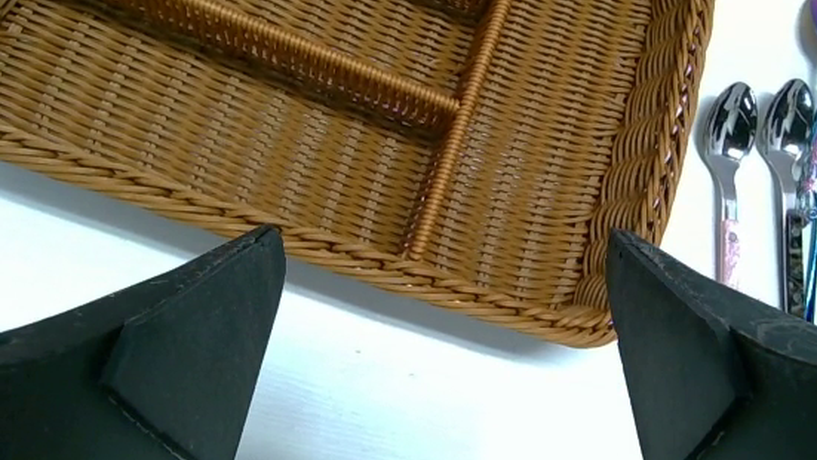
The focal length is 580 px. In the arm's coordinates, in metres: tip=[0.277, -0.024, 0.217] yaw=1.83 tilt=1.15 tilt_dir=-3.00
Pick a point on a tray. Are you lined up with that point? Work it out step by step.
Tray: at (404, 39)
Where the gripper would land if lowered straight down: (377, 278)
Gap right in the picture: about 0.016 m
Gap up in the picture: about 0.155 m
Picture right, in the arm's axes = (cos(yaw), sin(yaw)) = (cos(1.83), sin(1.83)) = (-0.256, 0.967)
Picture up, in the arm's axes = (-sin(yaw), cos(yaw)) = (-0.967, -0.256)
Move = gap right * picture right + gap up * picture up = 0.016 * (-0.256, 0.967) + 0.155 * (-0.967, -0.256) = (-0.154, -0.024) m
Target = tip + move = (0.277, -0.024) + (-0.154, -0.024) = (0.123, -0.048) m
Distance to move = sqrt((-0.154)^2 + (-0.024)^2) = 0.156 m
Lined up (within 0.02 m)? 0.156 >= 0.02, so no
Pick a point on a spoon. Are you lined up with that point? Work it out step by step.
Spoon: at (730, 125)
Where the gripper would land if lowered straight down: (377, 278)
Gap right in the picture: about 0.243 m
Gap up in the picture: about 0.112 m
Picture right, in the arm's axes = (cos(yaw), sin(yaw)) = (cos(1.83), sin(1.83)) = (-0.256, 0.967)
Picture up, in the arm's axes = (-sin(yaw), cos(yaw)) = (-0.967, -0.256)
Move = gap right * picture right + gap up * picture up = 0.243 * (-0.256, 0.967) + 0.112 * (-0.967, -0.256) = (-0.171, 0.206) m
Target = tip + move = (0.277, -0.024) + (-0.171, 0.206) = (0.106, 0.182) m
Distance to move = sqrt((-0.171)^2 + 0.206^2) = 0.268 m
Lined up (within 0.02 m)? 0.268 >= 0.02, so no
